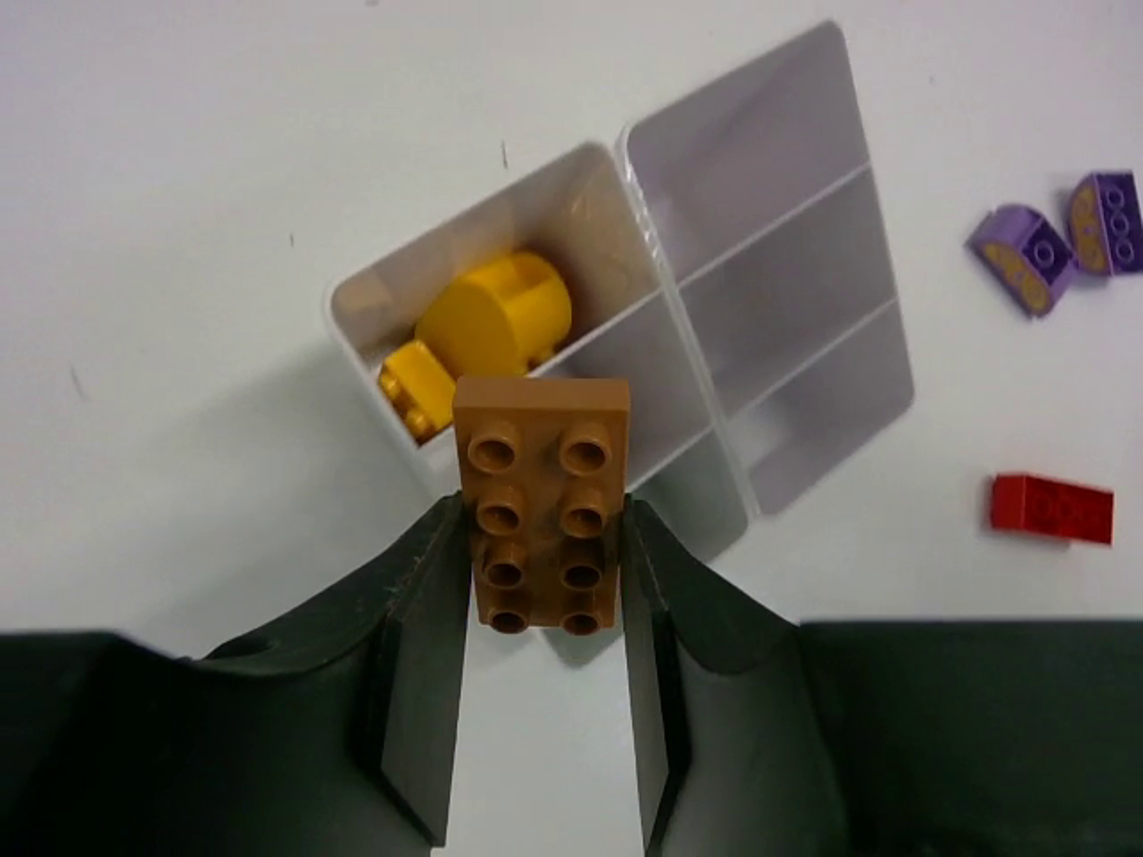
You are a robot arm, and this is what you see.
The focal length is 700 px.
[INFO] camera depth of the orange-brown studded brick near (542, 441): 5.1 inches.
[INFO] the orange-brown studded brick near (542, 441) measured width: 1.2 inches.
